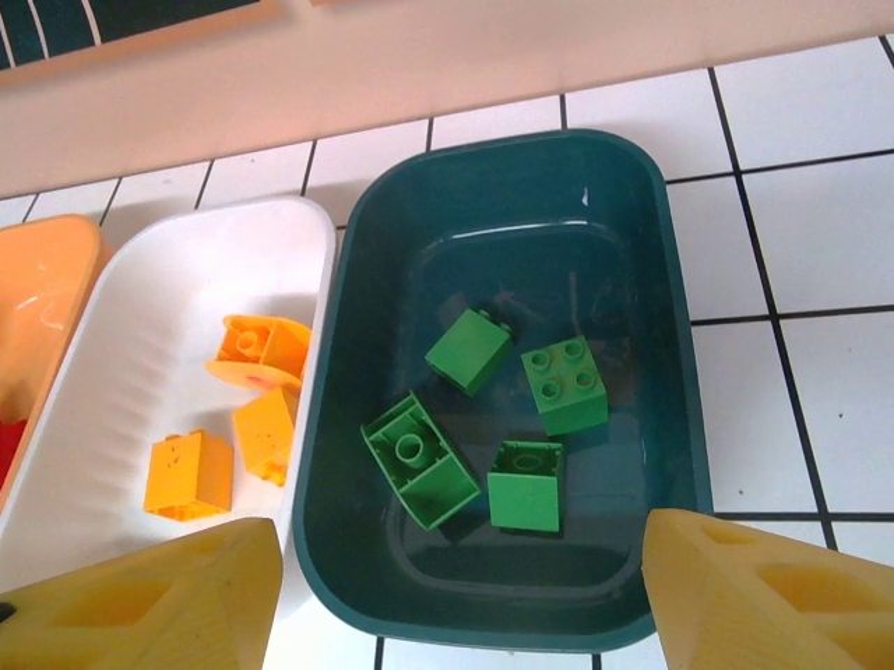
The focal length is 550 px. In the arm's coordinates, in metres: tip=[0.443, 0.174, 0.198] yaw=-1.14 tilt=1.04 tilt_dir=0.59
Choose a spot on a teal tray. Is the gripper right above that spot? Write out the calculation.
Teal tray: pixel (545, 224)
Where the gripper would land: (553, 618)
Offset right in the picture: about 0.015 m
Offset up in the picture: about 0.220 m
Picture right, in the arm's axes = (cos(yaw), sin(yaw)) = (cos(-1.14), sin(-1.14)) = (0.418, -0.909)
Picture up, in the arm's axes = (-sin(yaw), cos(yaw)) = (0.909, 0.418)
Move = offset right * picture right + offset up * picture up = 0.015 * (0.418, -0.909) + 0.220 * (0.909, 0.418) = (0.206, 0.078) m
New position = tip + move = (0.443, 0.174) + (0.206, 0.078) = (0.649, 0.252) m
Distance to move = sqrt(0.206^2 + 0.078^2) = 0.220 m
Lined up (within 0.02 m)? 0.220 >= 0.02, so no
